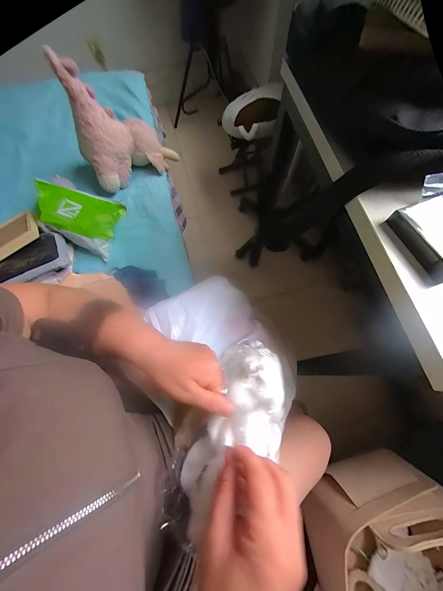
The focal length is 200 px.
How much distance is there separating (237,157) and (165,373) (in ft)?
4.745

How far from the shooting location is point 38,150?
2.234 feet

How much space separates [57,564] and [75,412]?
8.8 centimetres

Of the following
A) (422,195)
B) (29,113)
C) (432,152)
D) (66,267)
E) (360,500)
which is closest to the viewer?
(432,152)

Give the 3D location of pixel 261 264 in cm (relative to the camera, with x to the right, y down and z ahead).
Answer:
(21.4, -16.5, 107.6)

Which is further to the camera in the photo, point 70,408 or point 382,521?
point 382,521

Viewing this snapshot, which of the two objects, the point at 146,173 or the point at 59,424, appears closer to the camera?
the point at 59,424

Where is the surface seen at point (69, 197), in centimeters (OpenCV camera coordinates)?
(-42.3, -27.2, 56.1)

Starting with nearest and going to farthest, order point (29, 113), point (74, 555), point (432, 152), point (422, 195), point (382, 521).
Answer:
point (74, 555), point (432, 152), point (422, 195), point (382, 521), point (29, 113)

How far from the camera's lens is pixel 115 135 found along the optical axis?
0.587 m

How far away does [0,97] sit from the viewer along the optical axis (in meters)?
0.538

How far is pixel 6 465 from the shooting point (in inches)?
5.18

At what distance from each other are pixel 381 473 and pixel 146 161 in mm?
1076

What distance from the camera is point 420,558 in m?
0.458

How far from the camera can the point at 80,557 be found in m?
0.134

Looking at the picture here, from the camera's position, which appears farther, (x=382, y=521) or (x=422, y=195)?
(x=382, y=521)

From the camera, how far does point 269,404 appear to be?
0.753ft

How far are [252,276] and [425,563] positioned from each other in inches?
39.60

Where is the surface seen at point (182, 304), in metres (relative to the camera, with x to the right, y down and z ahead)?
(-0.069, 0.017, 0.359)

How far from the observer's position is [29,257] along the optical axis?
497 mm

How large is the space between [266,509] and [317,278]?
3.270 feet

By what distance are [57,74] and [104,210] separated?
0.281 metres

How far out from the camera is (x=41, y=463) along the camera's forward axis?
148 millimetres
